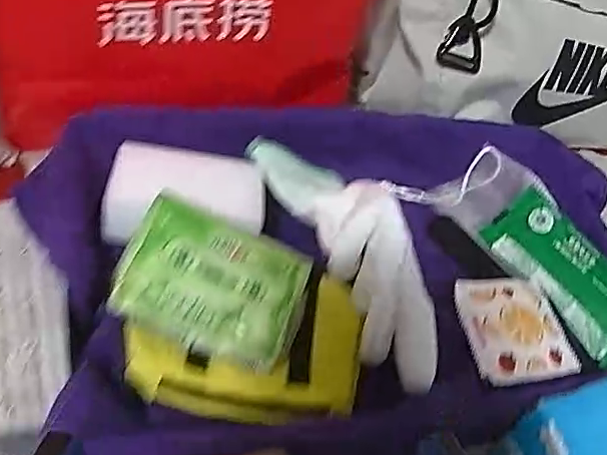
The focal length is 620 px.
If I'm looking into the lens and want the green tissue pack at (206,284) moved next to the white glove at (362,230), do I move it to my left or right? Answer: left
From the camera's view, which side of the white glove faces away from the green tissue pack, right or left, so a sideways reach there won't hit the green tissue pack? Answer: right
